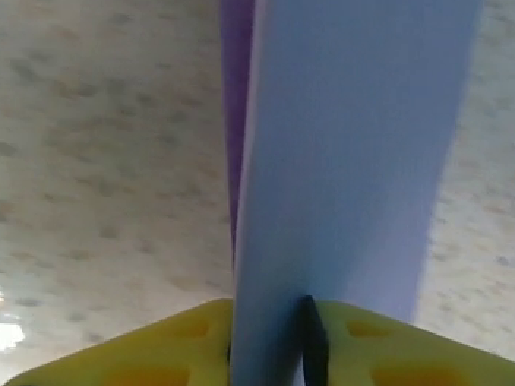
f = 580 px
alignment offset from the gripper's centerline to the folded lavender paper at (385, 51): 2 cm to the right, 3 cm up.
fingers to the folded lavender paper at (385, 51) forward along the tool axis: 5 cm.
